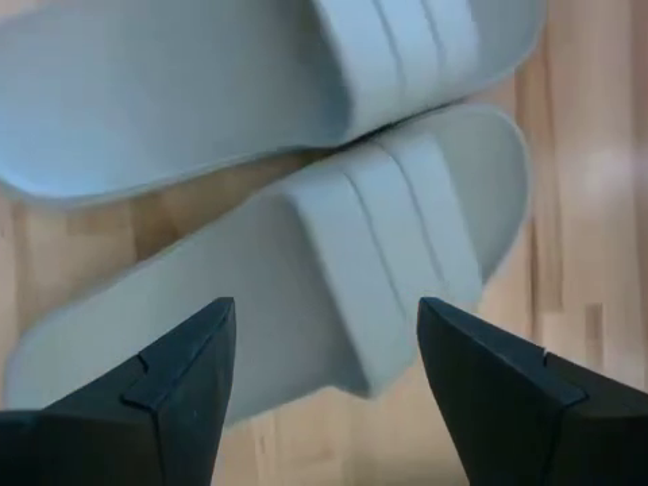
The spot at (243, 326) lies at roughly 20.5 centimeters from the camera.
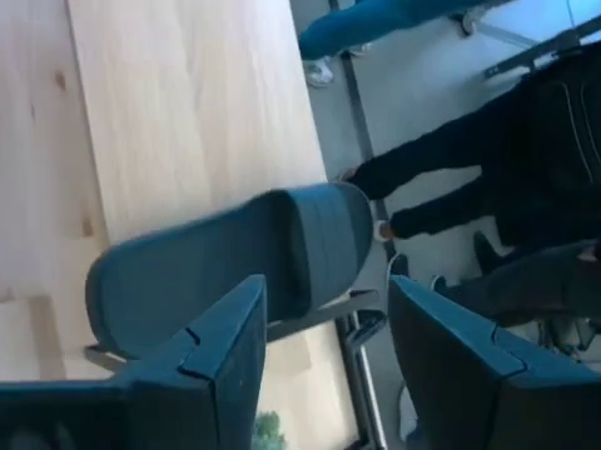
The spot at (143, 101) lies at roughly 28.8 centimeters from the camera.
